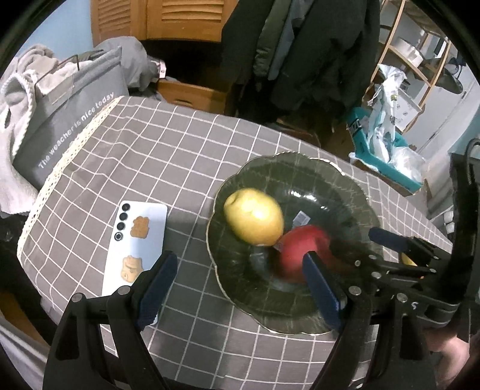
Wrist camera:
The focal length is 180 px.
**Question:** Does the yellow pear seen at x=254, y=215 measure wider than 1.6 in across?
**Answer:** Yes

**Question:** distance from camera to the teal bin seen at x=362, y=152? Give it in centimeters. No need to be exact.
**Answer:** Approx. 43 cm

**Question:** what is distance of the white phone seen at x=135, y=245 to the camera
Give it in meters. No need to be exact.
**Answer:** Approx. 0.20 m

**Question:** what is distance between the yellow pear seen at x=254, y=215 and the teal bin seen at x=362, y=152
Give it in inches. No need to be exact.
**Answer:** Approx. 18 in

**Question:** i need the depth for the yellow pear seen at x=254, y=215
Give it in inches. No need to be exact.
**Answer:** Approx. 8 in

